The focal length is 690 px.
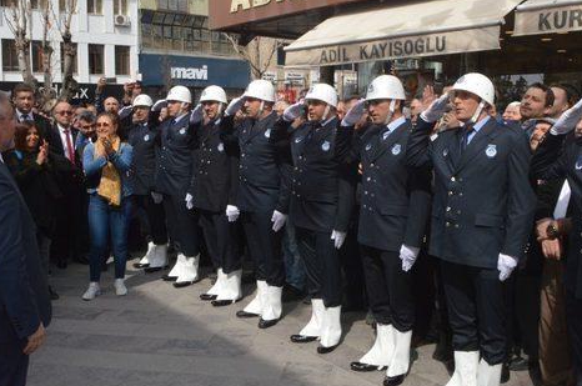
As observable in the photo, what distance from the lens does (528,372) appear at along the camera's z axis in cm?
534

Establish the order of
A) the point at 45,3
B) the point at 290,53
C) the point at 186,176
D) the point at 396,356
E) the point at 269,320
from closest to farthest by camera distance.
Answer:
the point at 396,356
the point at 269,320
the point at 186,176
the point at 290,53
the point at 45,3

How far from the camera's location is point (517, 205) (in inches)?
165

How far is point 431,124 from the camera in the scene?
15.6 feet

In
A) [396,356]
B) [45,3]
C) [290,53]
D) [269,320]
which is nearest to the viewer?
[396,356]

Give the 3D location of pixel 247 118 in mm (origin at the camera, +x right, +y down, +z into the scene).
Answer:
(-431, -749, 6897)

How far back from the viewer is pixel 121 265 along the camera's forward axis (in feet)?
25.0

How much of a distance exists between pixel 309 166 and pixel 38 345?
314 cm

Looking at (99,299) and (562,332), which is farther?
(99,299)

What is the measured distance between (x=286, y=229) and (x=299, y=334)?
165 cm

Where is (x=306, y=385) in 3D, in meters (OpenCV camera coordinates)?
(0.12, 1.43, 5.11)

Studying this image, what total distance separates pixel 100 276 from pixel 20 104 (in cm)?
231

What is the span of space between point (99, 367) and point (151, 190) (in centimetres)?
337

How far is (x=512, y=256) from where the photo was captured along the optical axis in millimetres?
4117

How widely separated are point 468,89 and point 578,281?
1.35 m

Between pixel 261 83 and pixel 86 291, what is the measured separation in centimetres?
311

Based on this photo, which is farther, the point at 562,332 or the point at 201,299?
the point at 201,299

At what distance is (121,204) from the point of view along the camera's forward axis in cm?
747

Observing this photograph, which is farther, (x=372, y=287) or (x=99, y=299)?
(x=99, y=299)

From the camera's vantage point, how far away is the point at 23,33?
1138 inches

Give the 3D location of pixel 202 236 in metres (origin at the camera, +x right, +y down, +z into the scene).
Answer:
(-1.12, 0.56, 8.76)

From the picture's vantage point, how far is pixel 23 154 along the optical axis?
6.99 m

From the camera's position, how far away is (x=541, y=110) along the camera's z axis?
538cm
